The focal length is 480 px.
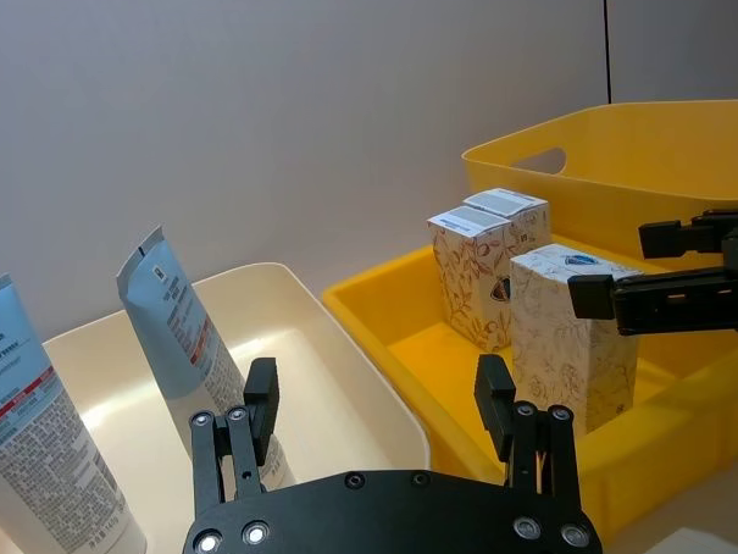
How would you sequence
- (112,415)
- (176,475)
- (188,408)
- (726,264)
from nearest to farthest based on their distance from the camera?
1. (726,264)
2. (188,408)
3. (176,475)
4. (112,415)

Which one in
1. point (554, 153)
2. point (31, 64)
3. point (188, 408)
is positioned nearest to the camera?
point (188, 408)

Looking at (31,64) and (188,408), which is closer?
(188,408)

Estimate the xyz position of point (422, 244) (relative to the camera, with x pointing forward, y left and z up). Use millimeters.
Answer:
(540, -60, 36)

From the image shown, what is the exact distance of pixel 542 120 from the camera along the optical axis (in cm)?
54.9

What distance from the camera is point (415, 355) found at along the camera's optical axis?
0.39 metres

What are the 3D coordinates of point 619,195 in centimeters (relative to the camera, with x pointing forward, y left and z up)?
(30.2, -15.7, 5.1)

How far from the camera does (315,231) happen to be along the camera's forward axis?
489 millimetres

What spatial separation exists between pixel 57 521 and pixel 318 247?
0.32 metres

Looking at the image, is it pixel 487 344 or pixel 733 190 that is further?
pixel 733 190

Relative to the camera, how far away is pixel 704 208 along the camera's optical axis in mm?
256

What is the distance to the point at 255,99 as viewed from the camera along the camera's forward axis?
16.95 inches

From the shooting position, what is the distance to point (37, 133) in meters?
0.38

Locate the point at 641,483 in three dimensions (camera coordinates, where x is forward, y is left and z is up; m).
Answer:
(0.210, -0.119, -0.091)

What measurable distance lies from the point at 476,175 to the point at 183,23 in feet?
0.94

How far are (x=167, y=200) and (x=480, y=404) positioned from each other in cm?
35.8

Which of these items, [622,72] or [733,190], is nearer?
[733,190]

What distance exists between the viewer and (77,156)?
15.50 inches

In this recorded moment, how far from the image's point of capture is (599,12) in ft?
1.75

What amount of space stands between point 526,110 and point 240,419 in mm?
499

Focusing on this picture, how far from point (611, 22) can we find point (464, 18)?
19.2 cm

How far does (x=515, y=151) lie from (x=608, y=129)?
0.11 metres

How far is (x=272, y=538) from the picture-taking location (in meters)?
0.11
